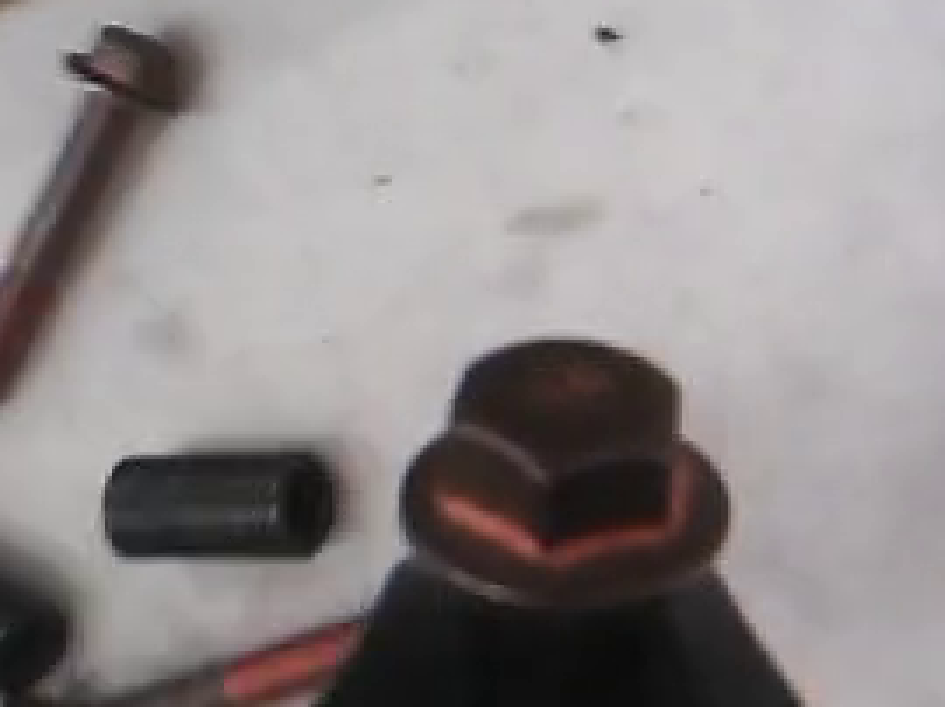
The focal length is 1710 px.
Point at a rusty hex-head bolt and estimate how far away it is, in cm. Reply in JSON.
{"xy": [565, 495], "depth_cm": 9.8}
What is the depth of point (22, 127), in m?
0.360
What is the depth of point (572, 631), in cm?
9.8
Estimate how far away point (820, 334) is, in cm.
27.8
